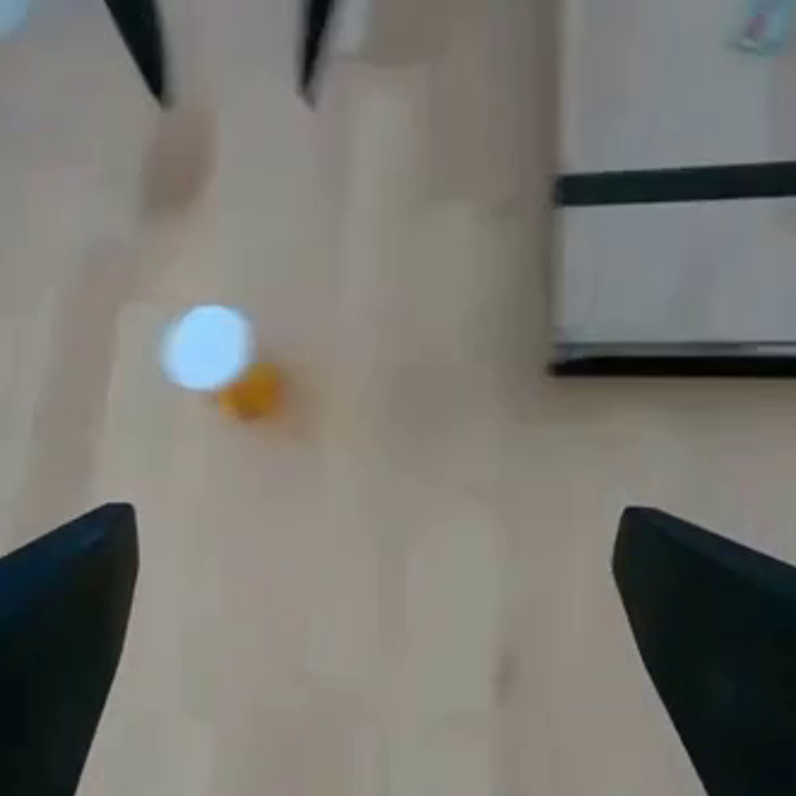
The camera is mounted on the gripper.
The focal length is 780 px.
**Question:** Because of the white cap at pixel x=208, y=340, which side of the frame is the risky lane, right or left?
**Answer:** left

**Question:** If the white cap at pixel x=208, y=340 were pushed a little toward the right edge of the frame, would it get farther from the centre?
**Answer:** no

